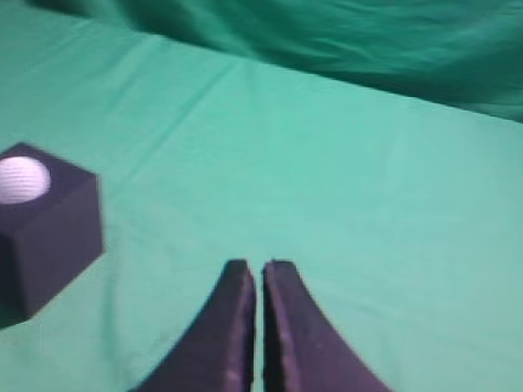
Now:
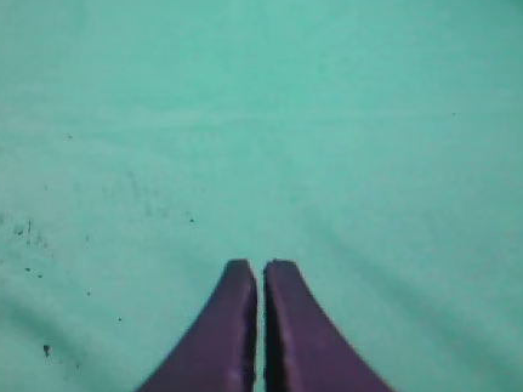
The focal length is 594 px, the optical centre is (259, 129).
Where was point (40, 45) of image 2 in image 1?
[223, 167]
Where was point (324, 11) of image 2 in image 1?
[467, 216]
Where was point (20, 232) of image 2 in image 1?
hidden
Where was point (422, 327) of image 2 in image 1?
out of view
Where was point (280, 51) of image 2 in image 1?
[418, 248]
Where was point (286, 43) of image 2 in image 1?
[425, 241]
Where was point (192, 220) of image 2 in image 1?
out of view
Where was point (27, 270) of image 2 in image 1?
out of view
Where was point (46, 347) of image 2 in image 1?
out of view
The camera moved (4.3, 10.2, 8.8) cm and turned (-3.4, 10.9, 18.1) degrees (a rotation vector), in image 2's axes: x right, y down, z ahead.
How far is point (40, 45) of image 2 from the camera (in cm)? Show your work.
In image 1: (223, 167)
Lens distortion: small
Corrected for the turn = (223, 167) rotated by (3.4, -10.9, -18.1) degrees = (118, 160)
Parallax in y = 160 - 45 = 115 px
Pixels from centre = 160 - 129 = 31 px
Depth = (focal length · move down - pixels from centre · move ahead) / parallax = (594 · 10.2 - 31 · 8.8) / 115 = (6058.8 - 272.8) / 115 = 5786 / 115 = 50.3 cm
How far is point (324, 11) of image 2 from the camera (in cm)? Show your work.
In image 1: (467, 216)
Lens distortion: small
Corrected for the turn = (467, 216) rotated by (3.4, -10.9, -18.1) degrees = (358, 129)
Parallax in y = 129 - 11 = 118 px
Pixels from centre = 129 - 129 = 0 px
Depth = (focal length · move down - pixels from centre · move ahead) / parallax = (594 · 10.2 - 0 · 8.8) / 118 = (6058.8 - 0) / 118 = 6058.8 / 118 = 51.3 cm
